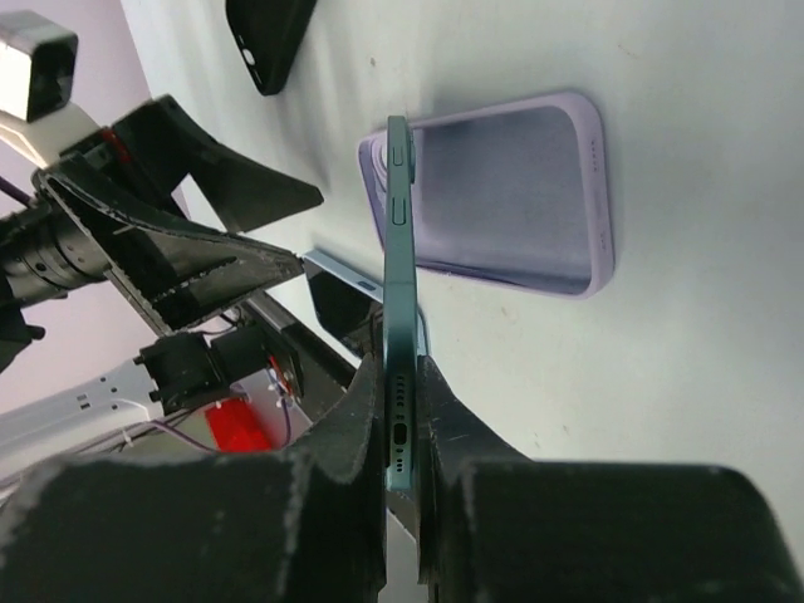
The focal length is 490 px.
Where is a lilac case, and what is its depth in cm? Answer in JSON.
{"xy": [509, 191], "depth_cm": 20.9}
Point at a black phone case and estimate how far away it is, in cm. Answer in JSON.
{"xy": [269, 28], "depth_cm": 31.3}
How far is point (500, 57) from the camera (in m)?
0.187
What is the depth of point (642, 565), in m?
0.030
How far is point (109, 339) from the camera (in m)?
0.814
